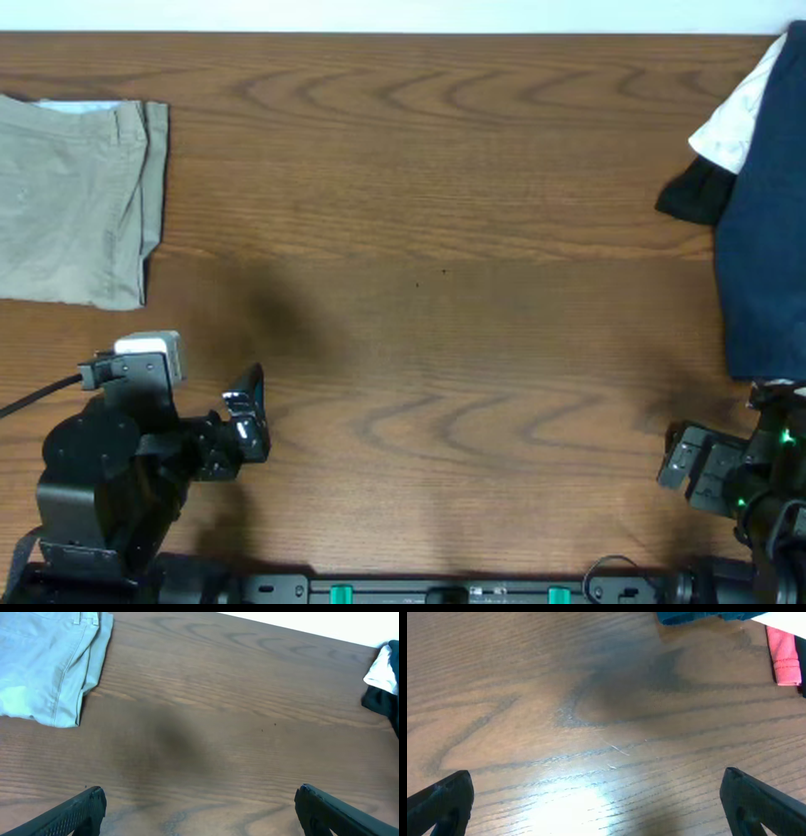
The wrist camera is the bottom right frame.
(1) Checking: how far is the pink strip at (785, 656) from my camera right now in centimeters? Roughly is fine. Number only.
Solution: 20
